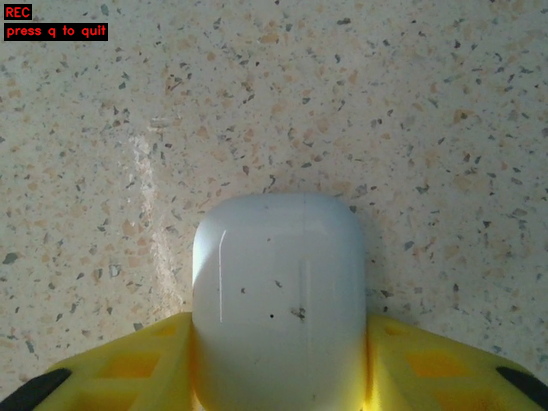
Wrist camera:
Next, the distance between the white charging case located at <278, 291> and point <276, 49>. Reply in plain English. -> It comes to 0.077 m.
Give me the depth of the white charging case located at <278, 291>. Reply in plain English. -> The depth is 0.080 m.
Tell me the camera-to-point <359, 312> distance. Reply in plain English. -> I'd say 0.082 m.
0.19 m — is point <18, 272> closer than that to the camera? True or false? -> true
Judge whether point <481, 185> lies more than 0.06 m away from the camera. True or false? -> true
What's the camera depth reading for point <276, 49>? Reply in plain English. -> Looks like 0.108 m.
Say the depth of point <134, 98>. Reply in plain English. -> It's 0.111 m away.
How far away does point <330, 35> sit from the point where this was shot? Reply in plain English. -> Around 0.107 m.
